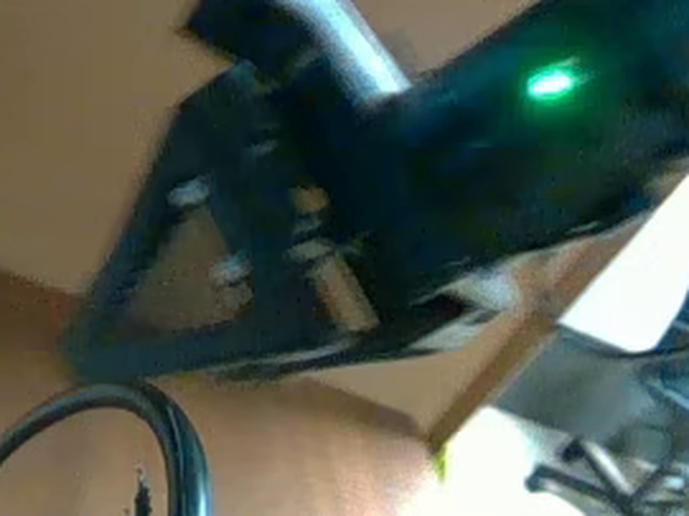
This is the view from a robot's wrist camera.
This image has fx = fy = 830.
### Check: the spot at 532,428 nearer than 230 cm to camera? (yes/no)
no

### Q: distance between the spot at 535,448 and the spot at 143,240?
About 3.058 m apart.

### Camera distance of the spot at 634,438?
Depth: 3.194 m.

